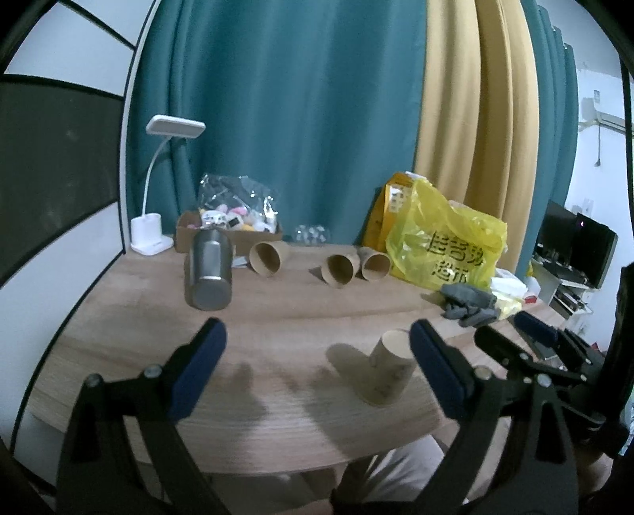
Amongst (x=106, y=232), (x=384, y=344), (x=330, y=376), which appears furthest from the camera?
(x=106, y=232)

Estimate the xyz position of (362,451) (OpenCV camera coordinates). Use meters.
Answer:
(0.051, 0.203, 0.196)

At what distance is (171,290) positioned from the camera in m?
0.394

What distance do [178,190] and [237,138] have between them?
201 millimetres

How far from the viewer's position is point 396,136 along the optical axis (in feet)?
2.090

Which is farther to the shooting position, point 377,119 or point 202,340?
point 377,119

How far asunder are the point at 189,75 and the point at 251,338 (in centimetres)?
60.7

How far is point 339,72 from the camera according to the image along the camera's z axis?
512mm

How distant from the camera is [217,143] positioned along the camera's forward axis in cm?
52.4

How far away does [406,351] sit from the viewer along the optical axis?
24.3 cm

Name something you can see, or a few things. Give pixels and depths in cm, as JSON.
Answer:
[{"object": "cup", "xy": [390, 368], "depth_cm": 23.9}]

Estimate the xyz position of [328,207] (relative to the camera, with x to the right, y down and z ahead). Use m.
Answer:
(0.041, -0.151, 0.697)

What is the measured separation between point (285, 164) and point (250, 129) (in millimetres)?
138

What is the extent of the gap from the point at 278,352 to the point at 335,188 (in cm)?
49.2

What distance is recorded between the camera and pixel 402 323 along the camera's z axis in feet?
1.393

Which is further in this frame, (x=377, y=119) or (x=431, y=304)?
(x=377, y=119)

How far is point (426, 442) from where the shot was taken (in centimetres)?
34.2

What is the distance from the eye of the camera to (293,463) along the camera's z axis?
175 millimetres
